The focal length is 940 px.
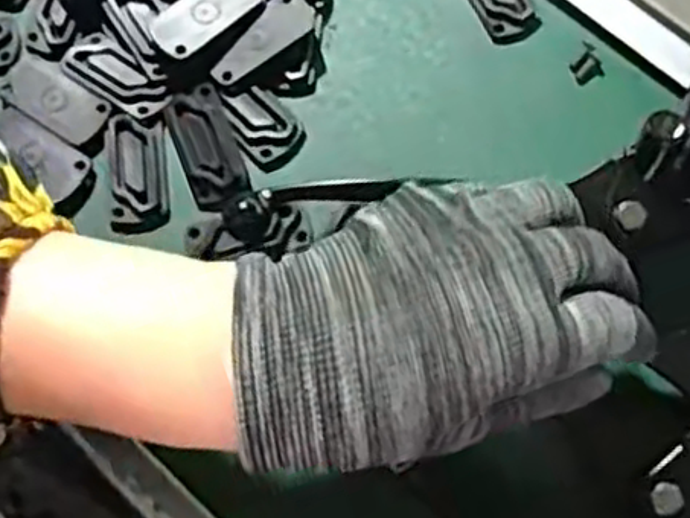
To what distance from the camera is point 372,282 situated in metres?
0.274

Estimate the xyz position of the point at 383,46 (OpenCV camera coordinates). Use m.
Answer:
(0.017, -0.092, 0.402)

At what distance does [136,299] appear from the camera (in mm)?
293

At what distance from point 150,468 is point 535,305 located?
16.7cm

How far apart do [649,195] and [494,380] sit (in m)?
0.121

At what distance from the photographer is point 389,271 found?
0.898 feet

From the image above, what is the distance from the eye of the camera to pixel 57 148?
0.394 meters

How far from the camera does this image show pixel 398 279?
0.271 m

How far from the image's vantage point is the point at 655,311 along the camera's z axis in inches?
13.13

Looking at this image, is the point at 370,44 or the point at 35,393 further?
the point at 370,44

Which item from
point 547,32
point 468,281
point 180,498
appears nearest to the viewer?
point 468,281

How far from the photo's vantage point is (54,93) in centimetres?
39.9

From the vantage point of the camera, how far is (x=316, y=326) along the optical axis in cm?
27.3

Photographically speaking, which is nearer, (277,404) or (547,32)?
(277,404)

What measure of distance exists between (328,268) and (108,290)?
2.63 inches

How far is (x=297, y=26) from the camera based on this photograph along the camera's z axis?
0.390 m

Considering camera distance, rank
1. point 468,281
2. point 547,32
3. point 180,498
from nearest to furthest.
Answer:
1. point 468,281
2. point 180,498
3. point 547,32

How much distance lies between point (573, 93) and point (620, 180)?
0.059 m

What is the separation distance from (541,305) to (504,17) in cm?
17.5

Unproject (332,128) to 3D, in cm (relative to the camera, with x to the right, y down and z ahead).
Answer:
(-0.5, -5.5, 39.2)

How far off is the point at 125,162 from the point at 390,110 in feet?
0.363

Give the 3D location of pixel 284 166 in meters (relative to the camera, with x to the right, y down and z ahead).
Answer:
(-0.024, -0.039, 0.388)

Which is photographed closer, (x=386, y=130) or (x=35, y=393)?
(x=35, y=393)
